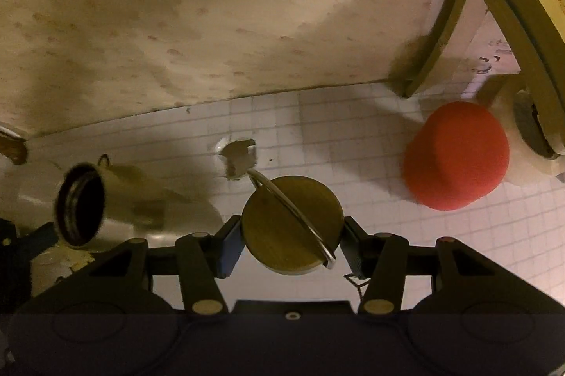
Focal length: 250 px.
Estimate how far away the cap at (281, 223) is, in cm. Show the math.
True size ≈ 4.9 cm
Endpoints: (241, 217), (341, 232)
Size in the image = √((341 − 241)² + (232 − 217)²) = 101 px
Depth = focal length × true size / size in the image = 250 × 4.9 / 101 = 12.1 cm
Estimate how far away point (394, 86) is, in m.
0.240
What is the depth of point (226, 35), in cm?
17.2
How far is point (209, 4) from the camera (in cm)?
13.7
